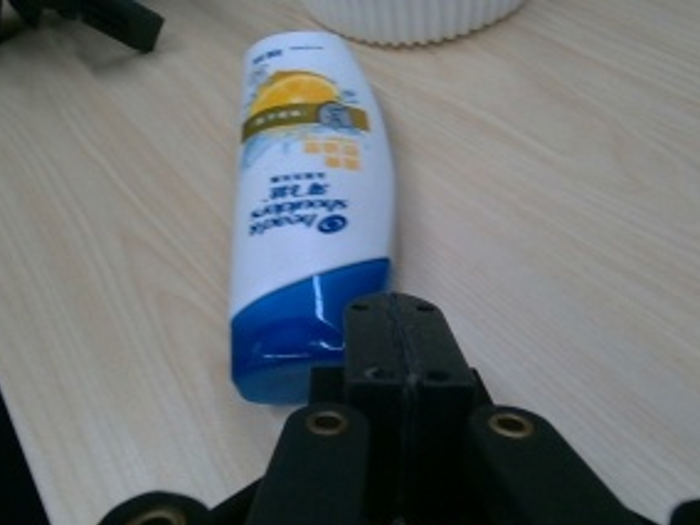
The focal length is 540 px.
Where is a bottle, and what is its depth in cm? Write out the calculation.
Pixel: (314, 183)
Edge pixels: (235, 216), (393, 221)
Size in pixels = sqrt((393 - 235)**2 + (221 - 216)**2) = 158 px
True size ~ 5.4 cm
Distance from the camera = focal length * true size / size in pixels = 540 * 5.4 / 158 = 18.5 cm
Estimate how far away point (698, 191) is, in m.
0.20
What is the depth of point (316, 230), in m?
0.17
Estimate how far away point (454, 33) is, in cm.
26.8
